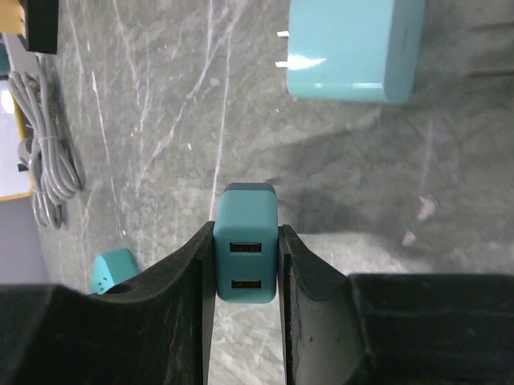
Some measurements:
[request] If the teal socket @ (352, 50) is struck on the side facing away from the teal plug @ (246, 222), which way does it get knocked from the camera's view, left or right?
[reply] left
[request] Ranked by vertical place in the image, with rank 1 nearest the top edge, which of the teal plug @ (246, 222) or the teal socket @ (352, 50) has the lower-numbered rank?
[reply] the teal socket
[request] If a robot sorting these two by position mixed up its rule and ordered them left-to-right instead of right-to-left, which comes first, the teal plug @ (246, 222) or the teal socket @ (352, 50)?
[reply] the teal plug
